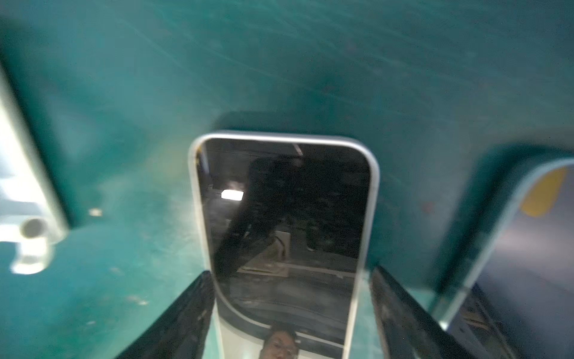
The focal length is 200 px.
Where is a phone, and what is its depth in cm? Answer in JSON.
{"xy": [285, 217], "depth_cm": 8.8}
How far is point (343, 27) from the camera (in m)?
0.066
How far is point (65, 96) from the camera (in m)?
0.090
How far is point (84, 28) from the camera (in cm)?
7.9
